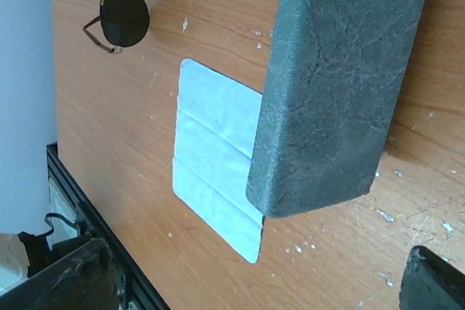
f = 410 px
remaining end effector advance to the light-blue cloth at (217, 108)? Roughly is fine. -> 232 millimeters
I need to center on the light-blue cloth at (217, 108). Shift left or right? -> left
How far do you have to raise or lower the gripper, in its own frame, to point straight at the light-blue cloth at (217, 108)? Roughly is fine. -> 75 millimeters down
